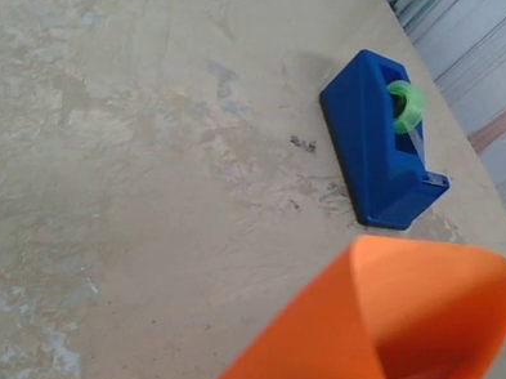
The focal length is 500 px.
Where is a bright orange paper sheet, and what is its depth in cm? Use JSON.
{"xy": [406, 321], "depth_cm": 13.0}
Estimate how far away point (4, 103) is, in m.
0.298
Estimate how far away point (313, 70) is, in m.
0.518
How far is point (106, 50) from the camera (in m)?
0.364
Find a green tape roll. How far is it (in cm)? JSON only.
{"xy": [411, 112], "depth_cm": 44.0}
